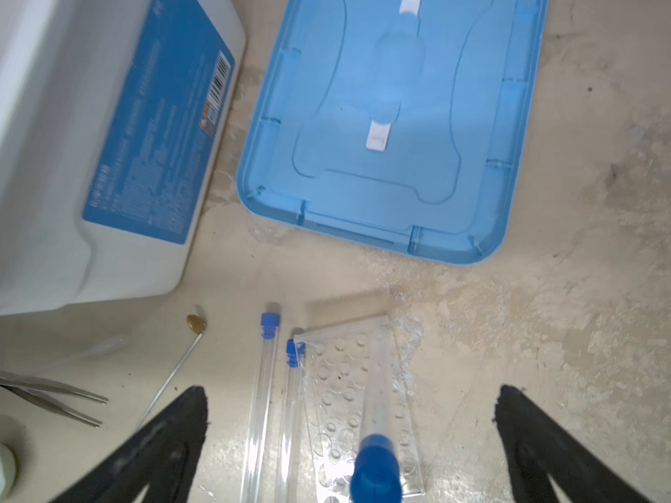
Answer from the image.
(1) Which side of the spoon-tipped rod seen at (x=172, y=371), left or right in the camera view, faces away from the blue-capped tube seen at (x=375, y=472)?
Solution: left
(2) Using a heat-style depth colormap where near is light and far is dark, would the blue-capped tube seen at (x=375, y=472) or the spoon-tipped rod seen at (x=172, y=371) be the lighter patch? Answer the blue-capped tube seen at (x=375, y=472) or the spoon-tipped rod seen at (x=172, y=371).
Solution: the blue-capped tube
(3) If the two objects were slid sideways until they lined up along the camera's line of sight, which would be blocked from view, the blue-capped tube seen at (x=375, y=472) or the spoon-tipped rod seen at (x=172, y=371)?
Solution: the spoon-tipped rod
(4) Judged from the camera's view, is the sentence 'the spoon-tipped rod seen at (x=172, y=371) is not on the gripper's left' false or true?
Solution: false
